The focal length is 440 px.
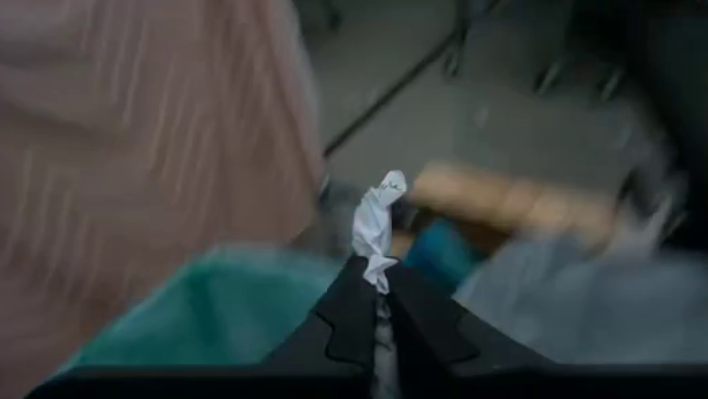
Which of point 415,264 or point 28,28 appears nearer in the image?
point 415,264

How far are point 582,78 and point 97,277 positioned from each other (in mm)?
2582

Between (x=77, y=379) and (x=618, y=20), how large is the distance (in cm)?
54.8

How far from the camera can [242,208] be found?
1258mm

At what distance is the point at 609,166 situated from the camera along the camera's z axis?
6.234 feet

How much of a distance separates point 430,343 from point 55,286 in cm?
101.8

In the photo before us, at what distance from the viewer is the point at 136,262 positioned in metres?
1.003

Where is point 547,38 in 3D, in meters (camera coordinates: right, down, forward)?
(1.300, -1.084, 2.963)

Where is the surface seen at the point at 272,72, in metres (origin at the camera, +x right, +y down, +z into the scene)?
(-0.227, -0.353, 1.204)

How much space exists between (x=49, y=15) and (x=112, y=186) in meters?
0.344

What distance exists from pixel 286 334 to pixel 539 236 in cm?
32.5

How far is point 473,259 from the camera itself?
1.888ft

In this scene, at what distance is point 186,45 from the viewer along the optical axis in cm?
98.8

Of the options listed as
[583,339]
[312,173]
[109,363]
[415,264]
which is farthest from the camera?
[312,173]

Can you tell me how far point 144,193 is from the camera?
0.987 meters

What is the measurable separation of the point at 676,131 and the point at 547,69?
2409 mm

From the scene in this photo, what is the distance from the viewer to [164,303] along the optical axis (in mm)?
231

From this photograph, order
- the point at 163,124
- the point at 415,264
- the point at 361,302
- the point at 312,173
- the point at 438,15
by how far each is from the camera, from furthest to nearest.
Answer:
the point at 438,15 → the point at 312,173 → the point at 163,124 → the point at 415,264 → the point at 361,302

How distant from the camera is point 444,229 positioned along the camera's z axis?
59.7cm

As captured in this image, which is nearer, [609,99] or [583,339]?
[583,339]

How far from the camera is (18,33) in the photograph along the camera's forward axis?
718 mm

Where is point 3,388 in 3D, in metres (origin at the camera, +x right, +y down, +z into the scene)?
(-0.657, 0.354, 0.785)

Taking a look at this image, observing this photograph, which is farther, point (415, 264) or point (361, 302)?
point (415, 264)
